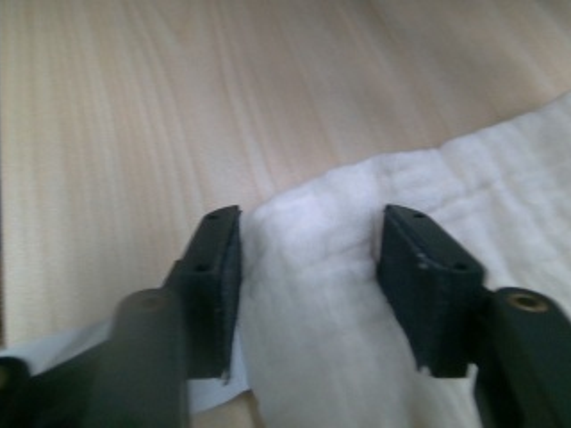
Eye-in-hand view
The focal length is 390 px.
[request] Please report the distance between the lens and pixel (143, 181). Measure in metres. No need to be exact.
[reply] Roughly 0.12 m
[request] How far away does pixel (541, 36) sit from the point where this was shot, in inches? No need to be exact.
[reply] Roughly 6 in
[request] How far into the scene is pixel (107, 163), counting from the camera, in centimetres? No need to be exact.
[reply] Roughly 13 cm
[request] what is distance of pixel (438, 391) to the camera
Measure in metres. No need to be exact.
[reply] Roughly 0.10 m
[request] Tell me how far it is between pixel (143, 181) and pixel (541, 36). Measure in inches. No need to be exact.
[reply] Roughly 6 in
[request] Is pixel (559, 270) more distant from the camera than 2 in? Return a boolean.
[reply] True
